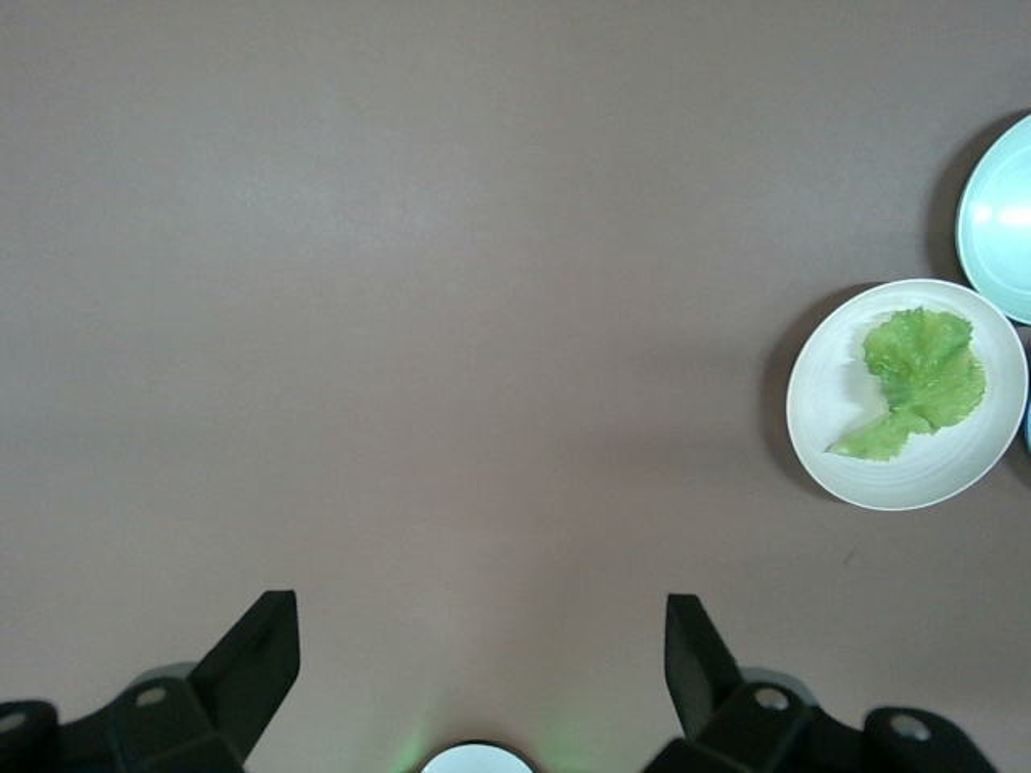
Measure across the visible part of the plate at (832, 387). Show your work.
Physical size ≈ 22.4 cm
Edges: (906, 281), (906, 508)
Apparent size = 508 - 281 = 227 px
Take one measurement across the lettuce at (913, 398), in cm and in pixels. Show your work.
Physical size ≈ 14.6 cm
Edges: (894, 456), (942, 312)
Apparent size = √((942 - 894)² + (456 - 312)²) = 152 px
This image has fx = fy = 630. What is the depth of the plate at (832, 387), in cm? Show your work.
Distance = focal length · physical size / apparent size = 630 · 22.4 / 227 = 62.2 cm
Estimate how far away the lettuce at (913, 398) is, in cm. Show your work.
Distance = focal length · physical size / apparent size = 630 · 14.6 / 152 = 60.5 cm
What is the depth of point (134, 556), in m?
0.679
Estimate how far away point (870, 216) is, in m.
0.589
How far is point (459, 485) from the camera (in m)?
0.653
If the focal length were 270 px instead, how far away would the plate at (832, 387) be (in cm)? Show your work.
Distance = focal length · physical size / apparent size = 270 · 22.4 / 227 = 26.6 cm
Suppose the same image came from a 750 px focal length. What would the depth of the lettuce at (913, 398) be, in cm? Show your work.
Distance = focal length · physical size / apparent size = 750 · 14.6 / 152 = 72.0 cm
